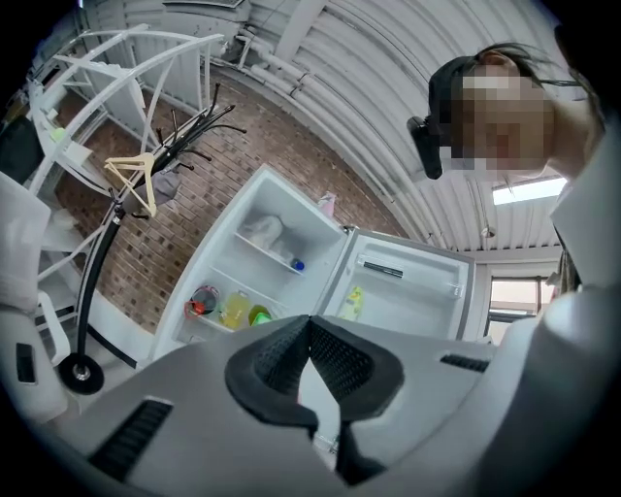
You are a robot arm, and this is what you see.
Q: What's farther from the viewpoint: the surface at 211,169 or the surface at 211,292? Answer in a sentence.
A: The surface at 211,169 is further.
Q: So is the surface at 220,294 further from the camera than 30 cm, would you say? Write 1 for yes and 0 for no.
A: 1
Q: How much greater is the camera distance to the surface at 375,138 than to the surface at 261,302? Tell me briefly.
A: Just about 26.2 cm.
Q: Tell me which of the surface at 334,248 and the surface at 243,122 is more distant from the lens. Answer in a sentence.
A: The surface at 243,122, it's more distant.
